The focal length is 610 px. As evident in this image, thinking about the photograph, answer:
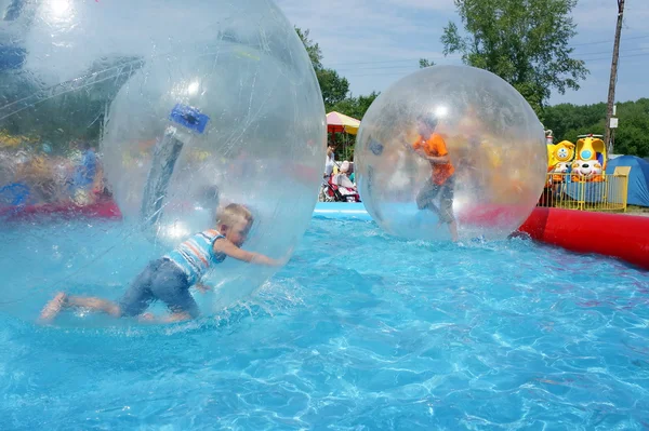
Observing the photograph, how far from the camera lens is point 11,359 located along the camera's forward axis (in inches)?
122

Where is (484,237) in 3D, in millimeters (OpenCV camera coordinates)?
(1606, 218, 6137)

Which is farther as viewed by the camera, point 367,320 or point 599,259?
point 599,259

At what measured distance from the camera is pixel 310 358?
3.24m

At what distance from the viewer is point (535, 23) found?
106 ft

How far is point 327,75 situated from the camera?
4491cm

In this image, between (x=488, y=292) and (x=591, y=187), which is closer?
(x=488, y=292)

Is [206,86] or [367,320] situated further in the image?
[367,320]

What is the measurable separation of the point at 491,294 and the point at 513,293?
0.57ft

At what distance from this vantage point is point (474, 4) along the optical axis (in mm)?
32750

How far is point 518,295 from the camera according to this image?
4.48 m

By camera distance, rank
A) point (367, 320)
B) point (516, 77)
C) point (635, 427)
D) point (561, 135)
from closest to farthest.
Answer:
point (635, 427) → point (367, 320) → point (516, 77) → point (561, 135)

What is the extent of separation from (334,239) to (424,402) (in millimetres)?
4152

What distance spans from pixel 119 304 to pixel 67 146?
0.81 m

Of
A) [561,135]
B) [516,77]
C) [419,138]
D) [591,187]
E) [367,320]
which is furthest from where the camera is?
[561,135]

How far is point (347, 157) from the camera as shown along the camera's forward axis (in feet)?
78.8

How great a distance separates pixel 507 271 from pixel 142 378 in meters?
3.38

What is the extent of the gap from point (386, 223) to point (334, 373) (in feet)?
11.0

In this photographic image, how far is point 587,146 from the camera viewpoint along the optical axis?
14.8 m

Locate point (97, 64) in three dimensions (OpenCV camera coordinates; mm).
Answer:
(-1008, -674, 2711)

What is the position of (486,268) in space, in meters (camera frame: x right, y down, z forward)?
(1.41, 0.46, 5.33)

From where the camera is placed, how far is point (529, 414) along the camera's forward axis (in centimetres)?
267

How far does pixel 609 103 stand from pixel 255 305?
1832cm
